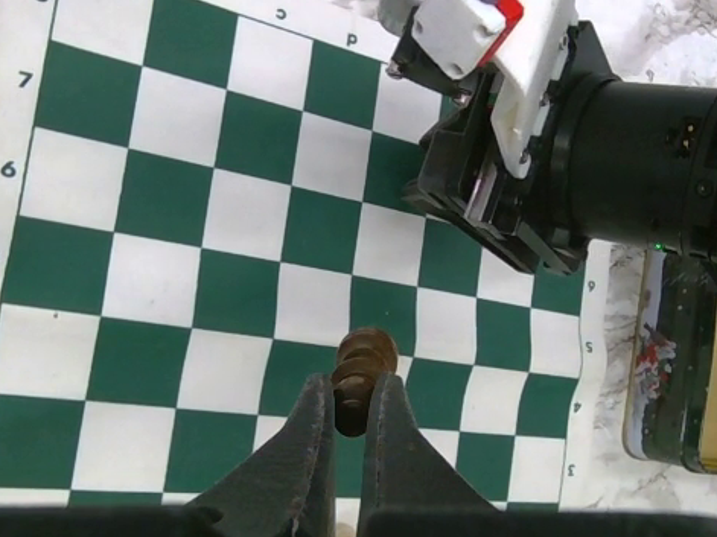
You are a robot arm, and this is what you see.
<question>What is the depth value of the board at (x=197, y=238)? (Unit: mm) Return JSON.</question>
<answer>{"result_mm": 300}</answer>
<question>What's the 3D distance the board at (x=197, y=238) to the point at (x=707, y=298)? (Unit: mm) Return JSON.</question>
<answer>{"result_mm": 279}</answer>
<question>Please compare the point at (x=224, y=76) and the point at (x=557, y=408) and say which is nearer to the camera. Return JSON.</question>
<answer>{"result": "point at (x=224, y=76)"}</answer>
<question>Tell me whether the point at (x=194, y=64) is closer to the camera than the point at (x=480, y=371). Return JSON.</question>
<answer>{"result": true}</answer>
